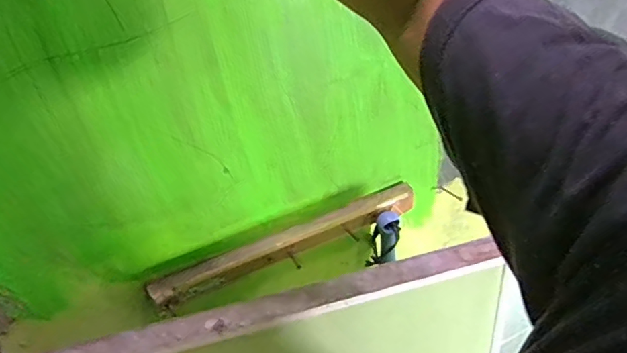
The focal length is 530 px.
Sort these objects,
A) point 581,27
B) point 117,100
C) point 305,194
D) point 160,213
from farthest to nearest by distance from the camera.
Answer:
point 305,194, point 160,213, point 117,100, point 581,27

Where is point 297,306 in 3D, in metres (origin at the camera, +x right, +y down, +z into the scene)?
(-0.019, 0.147, 0.602)

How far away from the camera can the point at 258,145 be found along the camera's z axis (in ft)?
2.14

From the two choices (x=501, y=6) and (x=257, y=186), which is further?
(x=257, y=186)

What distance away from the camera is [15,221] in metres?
0.56

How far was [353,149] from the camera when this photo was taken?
0.73 m

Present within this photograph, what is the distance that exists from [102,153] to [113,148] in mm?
12

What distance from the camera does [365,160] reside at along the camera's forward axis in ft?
2.47

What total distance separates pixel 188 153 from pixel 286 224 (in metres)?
0.19

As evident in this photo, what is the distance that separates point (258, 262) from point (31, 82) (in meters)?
0.36

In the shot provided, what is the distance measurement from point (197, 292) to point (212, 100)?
26.1 centimetres

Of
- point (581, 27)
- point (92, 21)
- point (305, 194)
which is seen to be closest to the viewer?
point (581, 27)

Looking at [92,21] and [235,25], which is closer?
[92,21]

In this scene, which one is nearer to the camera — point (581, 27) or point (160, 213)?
point (581, 27)

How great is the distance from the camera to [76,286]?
0.64 metres

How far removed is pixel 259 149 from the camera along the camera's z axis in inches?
25.77

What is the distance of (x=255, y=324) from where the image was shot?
0.58 m

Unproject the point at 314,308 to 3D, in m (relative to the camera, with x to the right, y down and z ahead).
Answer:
(0.001, 0.148, 0.596)

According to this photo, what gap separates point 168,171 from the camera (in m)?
0.61

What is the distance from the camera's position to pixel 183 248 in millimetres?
688

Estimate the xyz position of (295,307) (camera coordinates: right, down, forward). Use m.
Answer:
(-0.020, 0.148, 0.601)

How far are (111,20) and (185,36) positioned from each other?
72mm

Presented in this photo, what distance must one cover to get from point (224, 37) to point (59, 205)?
0.26m
